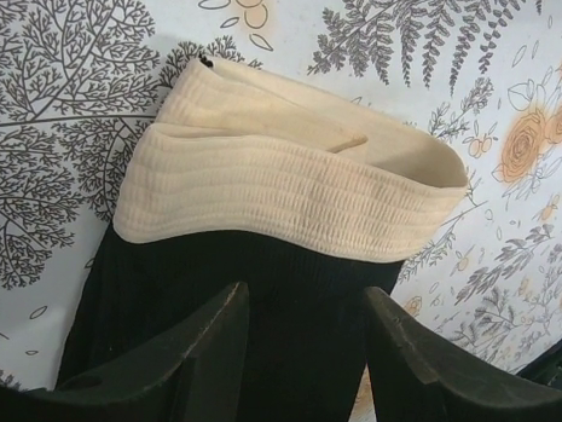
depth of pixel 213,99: 14.6 cm
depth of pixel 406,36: 19.0 cm
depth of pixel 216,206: 15.5 cm
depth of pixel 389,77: 19.3 cm
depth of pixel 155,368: 8.1 cm
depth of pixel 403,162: 18.4 cm
